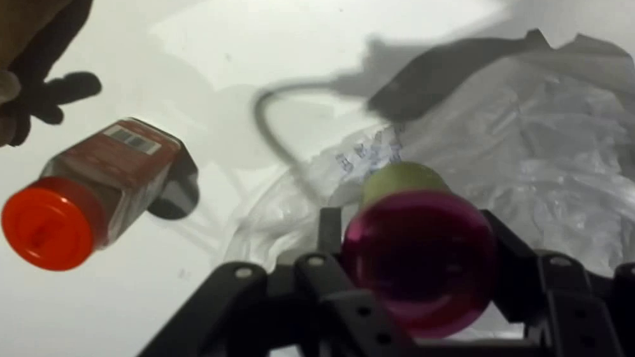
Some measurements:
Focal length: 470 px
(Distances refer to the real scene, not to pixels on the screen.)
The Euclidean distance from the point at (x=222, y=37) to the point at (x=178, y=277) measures 0.182 m.
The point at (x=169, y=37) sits 0.283 m from the camera.
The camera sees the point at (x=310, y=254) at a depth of 0.128 m.
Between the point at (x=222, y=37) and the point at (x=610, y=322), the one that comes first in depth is the point at (x=610, y=322).
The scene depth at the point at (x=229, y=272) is 0.117 m.
